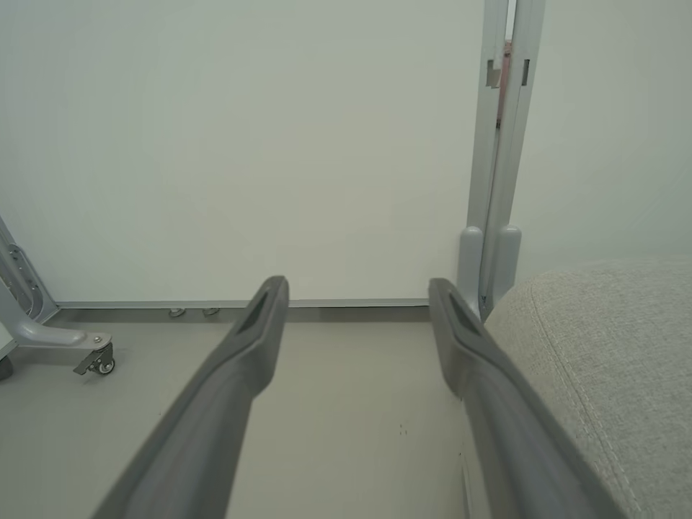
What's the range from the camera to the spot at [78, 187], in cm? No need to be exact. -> About 70 cm
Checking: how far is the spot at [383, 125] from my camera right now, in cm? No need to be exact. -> About 58 cm
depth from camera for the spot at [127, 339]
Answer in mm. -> About 842 mm
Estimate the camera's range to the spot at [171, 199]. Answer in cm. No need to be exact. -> About 69 cm
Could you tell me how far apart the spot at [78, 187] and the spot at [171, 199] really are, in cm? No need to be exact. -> About 20 cm
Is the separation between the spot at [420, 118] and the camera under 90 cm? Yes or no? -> Yes
